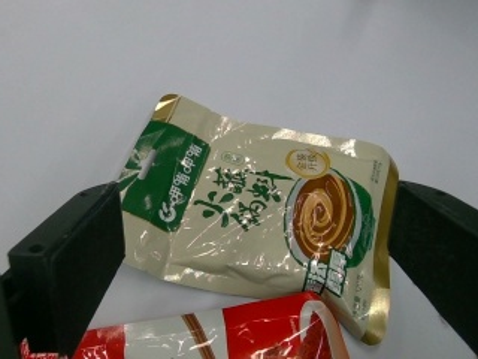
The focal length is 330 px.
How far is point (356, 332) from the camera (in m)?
0.177
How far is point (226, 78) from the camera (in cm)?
27.1
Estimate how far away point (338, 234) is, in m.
0.191
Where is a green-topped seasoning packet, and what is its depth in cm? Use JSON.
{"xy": [256, 208], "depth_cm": 20.9}
